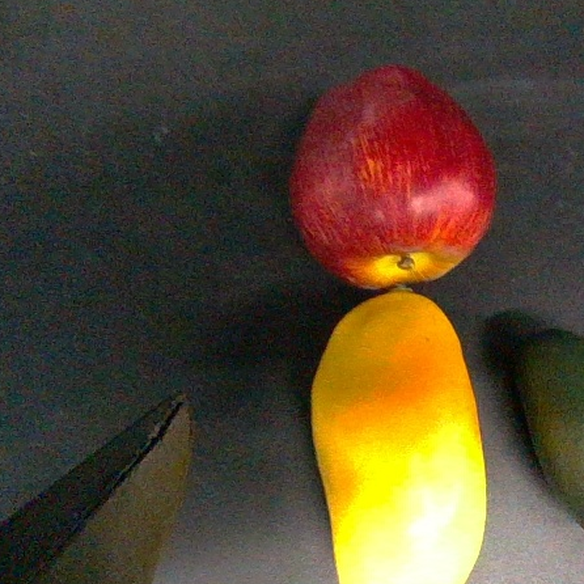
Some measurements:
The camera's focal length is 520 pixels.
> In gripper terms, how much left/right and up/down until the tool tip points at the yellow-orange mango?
0.6 cm right; 5.8 cm down
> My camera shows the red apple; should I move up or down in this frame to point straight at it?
up
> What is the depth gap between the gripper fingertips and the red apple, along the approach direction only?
8.9 cm
